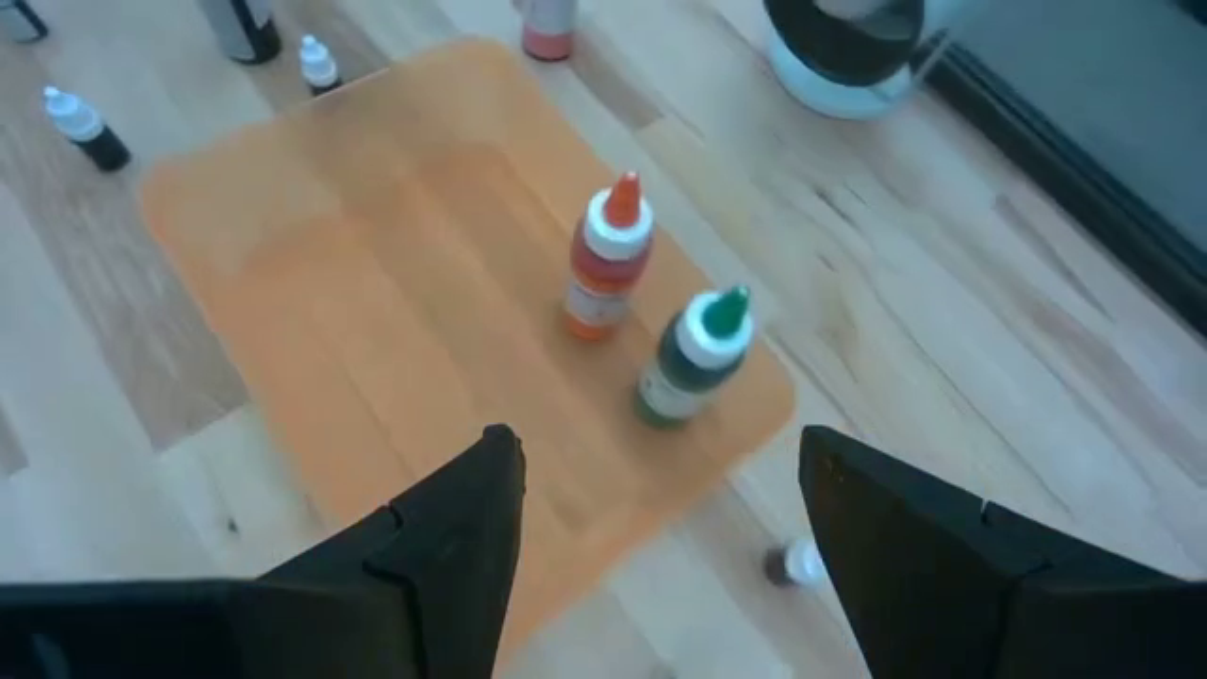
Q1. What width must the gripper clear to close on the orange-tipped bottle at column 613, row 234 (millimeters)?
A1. Roughly 33 mm.

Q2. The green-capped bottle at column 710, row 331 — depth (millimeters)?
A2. Roughly 237 mm.

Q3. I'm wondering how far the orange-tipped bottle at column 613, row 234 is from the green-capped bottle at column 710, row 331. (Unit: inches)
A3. Roughly 2.2 in.

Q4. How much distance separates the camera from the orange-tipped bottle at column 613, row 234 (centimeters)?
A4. Roughly 24.9 cm.

